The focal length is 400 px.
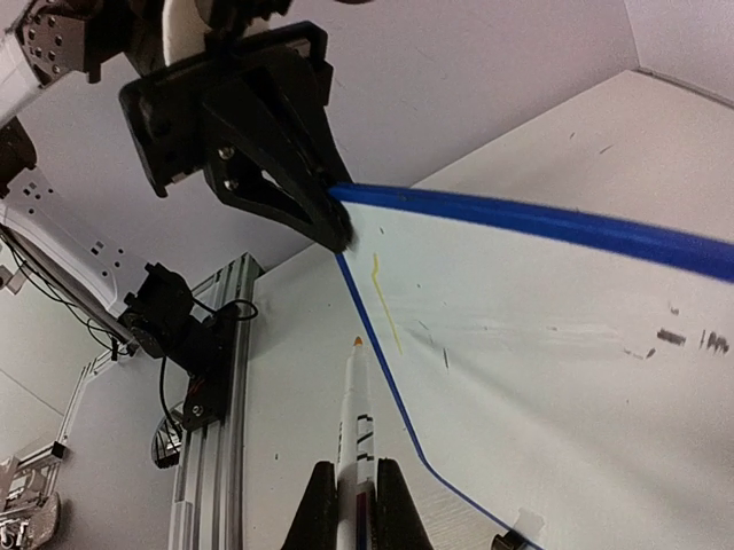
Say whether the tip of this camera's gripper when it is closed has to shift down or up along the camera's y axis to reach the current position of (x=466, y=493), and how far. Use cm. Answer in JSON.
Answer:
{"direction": "down", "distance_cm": 8.2}

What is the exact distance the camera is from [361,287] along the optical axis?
6.72 inches

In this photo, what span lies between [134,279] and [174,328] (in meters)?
0.07

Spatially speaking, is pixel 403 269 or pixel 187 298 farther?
pixel 187 298

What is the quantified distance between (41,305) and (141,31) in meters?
1.34

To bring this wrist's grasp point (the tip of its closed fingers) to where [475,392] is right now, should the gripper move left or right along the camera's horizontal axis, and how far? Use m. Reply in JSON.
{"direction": "right", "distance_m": 0.041}

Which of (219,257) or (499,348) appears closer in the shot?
(499,348)

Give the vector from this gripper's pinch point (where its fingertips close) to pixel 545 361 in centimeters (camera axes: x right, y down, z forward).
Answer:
(4.8, -2.8, 0.3)

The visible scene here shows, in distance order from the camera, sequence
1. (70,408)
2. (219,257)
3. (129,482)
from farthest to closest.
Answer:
(70,408), (219,257), (129,482)

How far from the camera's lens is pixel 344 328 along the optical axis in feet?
1.42

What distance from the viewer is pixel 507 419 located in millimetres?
130

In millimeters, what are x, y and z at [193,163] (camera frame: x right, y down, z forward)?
(-81, -55, 176)

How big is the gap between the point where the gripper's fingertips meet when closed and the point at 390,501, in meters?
0.02

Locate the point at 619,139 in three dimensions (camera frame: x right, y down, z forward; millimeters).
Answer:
(319, -168, 393)

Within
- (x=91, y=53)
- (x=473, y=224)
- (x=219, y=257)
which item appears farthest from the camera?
(x=219, y=257)

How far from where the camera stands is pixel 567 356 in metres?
0.09

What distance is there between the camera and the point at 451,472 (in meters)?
0.21

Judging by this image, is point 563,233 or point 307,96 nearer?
point 563,233

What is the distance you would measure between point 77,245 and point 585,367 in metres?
0.45

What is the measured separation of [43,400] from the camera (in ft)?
4.35

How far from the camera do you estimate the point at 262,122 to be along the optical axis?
0.469 feet

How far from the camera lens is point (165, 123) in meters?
0.14

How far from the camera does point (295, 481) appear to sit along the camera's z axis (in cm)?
32.3

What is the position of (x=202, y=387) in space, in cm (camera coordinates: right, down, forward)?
(-19.8, 14.1, 46.0)

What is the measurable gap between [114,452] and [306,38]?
2.046 feet

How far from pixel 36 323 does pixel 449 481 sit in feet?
4.96

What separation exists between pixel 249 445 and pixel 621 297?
15.75 inches
